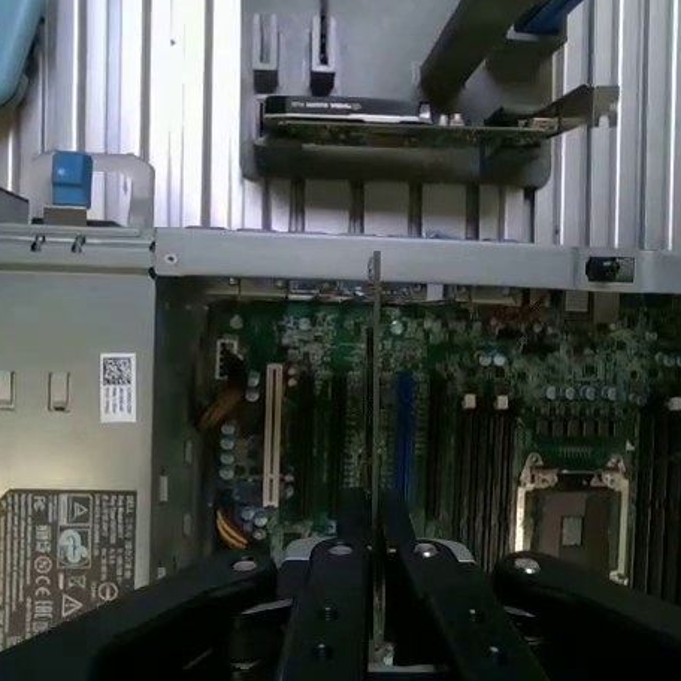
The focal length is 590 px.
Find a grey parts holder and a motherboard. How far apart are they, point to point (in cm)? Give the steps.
Grey parts holder: at (403, 32), depth ~ 38.2 cm
Motherboard: at (539, 408), depth ~ 38.0 cm
Difference in the image plane ~ 26.1 cm
Depth difference = 38.2 - 38.0 = 0.2 cm
Straight-line distance = sqrt(difference in the image plane**2 + depth difference**2) = sqrt(26.1**2 + 0.2**2) = 26.1 cm
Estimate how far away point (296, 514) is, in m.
0.370
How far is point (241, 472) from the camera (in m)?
0.366
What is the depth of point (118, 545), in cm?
21.7
